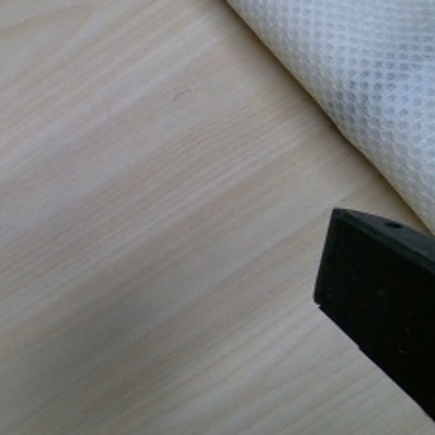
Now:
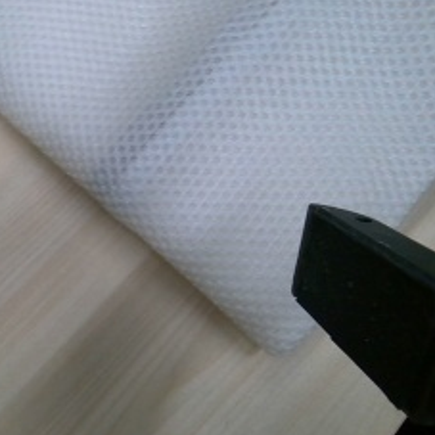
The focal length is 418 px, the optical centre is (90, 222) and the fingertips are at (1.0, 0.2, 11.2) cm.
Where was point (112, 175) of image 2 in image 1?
[360, 99]
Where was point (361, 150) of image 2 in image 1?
out of view
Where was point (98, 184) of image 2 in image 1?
[340, 107]
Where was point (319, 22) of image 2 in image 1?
out of view
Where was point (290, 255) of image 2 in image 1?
out of view
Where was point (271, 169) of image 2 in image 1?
out of view
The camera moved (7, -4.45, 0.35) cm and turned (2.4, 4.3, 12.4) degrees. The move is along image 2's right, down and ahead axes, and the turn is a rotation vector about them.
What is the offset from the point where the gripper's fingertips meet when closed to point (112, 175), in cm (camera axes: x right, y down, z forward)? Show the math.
In image 1: (360, 99)
Lens distortion: small
With the camera's turn undone = (360, 99) rotated by (-2.4, -4.3, -12.4) degrees = (286, 74)
Parallax in x = 286 - 112 = 174 px
Pixels from centre = 286 - 90 = 196 px
Depth = (focal length · move right - pixels from centre · move ahead) / parallax = (418 · 7 - 196 · 0.35) / 174 = (2926 - 68.6) / 174 = 2857.4 / 174 = 16.4 cm
Right of the camera = (x - centre x) · depth / focal length = (112 - 90) · 16.4 / 418 = 0.9 cm
Down from the camera = (y - centre y) · depth / focal length = (175 - 222) · 16.4 / 418 = -1.8 cm
From the fingertips = (right, down, depth) - fingertips = (0.9, -1.8, 16.4) - (1.0, 0.2, 11.2) = (-0.1, -2.0, 5.2) cm
Is that point where the fingertips would close? no
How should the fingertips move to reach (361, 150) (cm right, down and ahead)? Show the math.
In image 1: out of view, so can't triangulate
Estimated depth ≈ 16.6 cm
Right of the camera = (x - centre x) · depth / focal length = (361 - 90) · 16.6 / 418 = 10.8 cm
Down from the camera = (y - centre y) · depth / focal length = (150 - 222) · 16.6 / 418 = -2.9 cm
From the fingertips = (right, down, depth) - fingertips = (10.8, -2.9, 16.6) - (1.0, 0.2, 11.2) = (9.8, -3.1, 5.4) cm
Is that point where the fingertips would close? no
